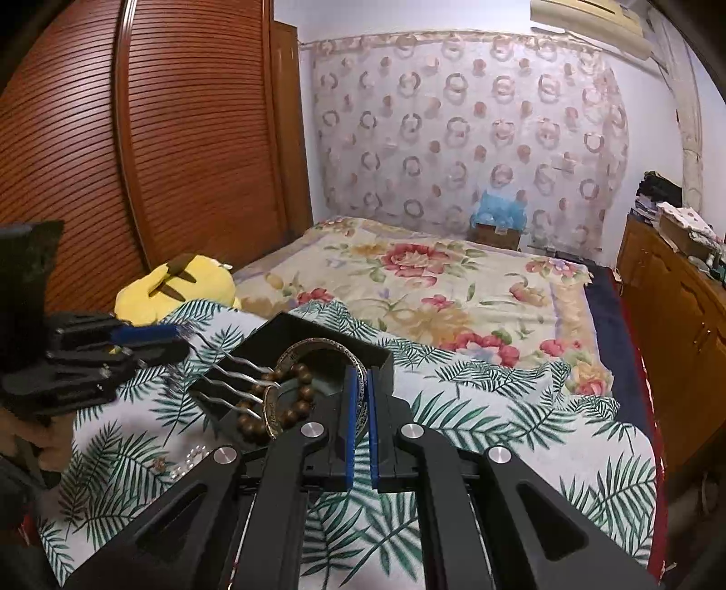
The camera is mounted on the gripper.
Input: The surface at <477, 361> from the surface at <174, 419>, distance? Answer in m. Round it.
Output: 0.61 metres
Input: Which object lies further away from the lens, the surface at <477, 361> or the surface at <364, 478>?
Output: the surface at <477, 361>
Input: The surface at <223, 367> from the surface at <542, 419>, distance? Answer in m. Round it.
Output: 0.29 metres
